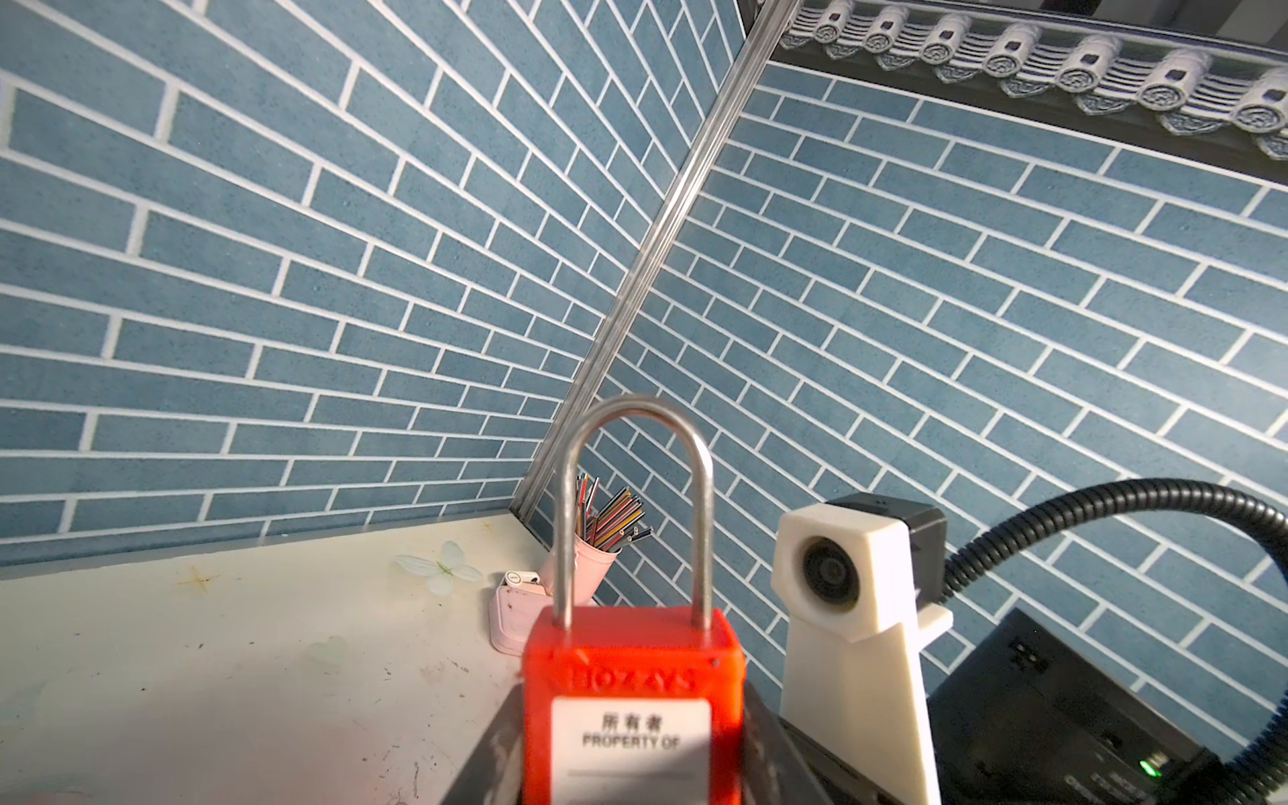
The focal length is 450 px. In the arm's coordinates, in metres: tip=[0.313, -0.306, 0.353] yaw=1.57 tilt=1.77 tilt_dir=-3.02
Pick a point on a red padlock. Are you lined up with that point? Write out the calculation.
Red padlock: at (632, 677)
Spot straight below the gripper: (622, 702)
Error right in the image ~ -0.007 m (as if seen from straight overhead; perspective puts the point's pixel right of the landing spot)
Error up in the image ~ -0.014 m (as if seen from straight overhead; perspective puts the point's pixel above the landing spot)
Image right, in the arm's axes = (cos(yaw), sin(yaw)) = (cos(1.57), sin(1.57)) = (0.001, 1.000)
Image up, in the arm's axes = (-sin(yaw), cos(yaw)) = (-1.000, 0.001)
Move = error right * image right + error up * image up = -0.007 * (0.001, 1.000) + (-0.014) * (-1.000, 0.001) = (0.014, -0.007) m
New position = tip + move = (0.313, -0.306) + (0.014, -0.007) = (0.327, -0.313) m
Distance to move = sqrt(0.014**2 + (-0.007)**2) = 0.016 m
Lined up (within 0.02 m)? 0.016 < 0.02, so yes
